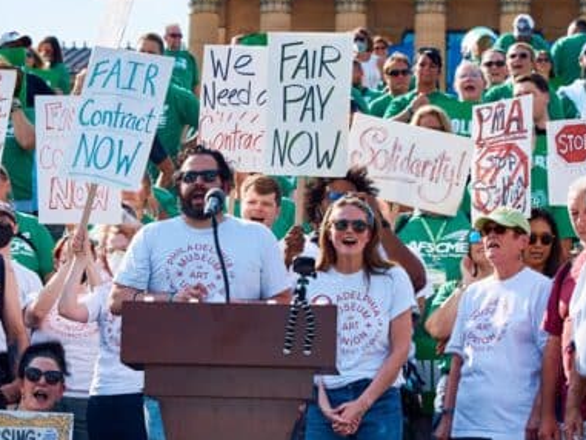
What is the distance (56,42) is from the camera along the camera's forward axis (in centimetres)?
1527

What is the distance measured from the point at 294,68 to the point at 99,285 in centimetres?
193

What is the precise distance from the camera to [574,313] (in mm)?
7258

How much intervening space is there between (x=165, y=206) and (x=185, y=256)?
4266mm

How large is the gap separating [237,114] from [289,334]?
222 inches

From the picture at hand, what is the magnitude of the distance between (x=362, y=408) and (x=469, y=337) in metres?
0.73

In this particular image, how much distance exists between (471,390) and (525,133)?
271 cm

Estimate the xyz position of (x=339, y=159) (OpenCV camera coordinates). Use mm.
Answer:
(253, -334, 9324)

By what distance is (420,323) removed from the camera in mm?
9251

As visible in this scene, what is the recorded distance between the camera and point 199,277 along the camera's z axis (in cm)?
714

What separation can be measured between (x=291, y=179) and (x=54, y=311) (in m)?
5.28

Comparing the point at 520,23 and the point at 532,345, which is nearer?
the point at 532,345

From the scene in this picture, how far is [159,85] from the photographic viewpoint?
28.4 ft

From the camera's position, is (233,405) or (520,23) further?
(520,23)

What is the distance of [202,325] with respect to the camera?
228 inches

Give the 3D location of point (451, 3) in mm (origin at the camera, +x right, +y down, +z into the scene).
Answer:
(4570, -6241, 49023)

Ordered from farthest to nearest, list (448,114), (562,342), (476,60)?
(476,60) > (448,114) > (562,342)

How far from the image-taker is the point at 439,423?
7.93 meters

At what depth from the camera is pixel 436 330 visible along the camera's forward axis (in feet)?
27.5

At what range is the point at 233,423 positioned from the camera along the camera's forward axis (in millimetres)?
5861

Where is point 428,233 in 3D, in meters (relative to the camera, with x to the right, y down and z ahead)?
(0.79, 0.08, 10.00)

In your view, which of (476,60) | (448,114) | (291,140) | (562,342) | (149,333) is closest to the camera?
(149,333)
